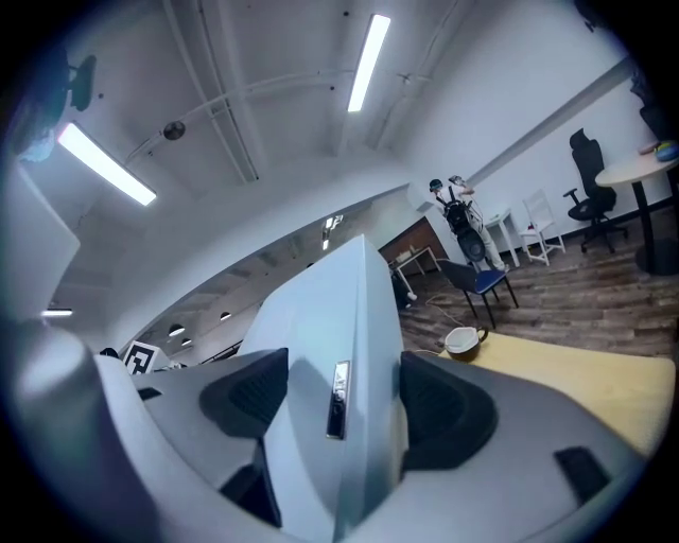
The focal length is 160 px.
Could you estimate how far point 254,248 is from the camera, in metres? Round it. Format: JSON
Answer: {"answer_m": 2.4}
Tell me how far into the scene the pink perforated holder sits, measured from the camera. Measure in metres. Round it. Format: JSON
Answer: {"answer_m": null}
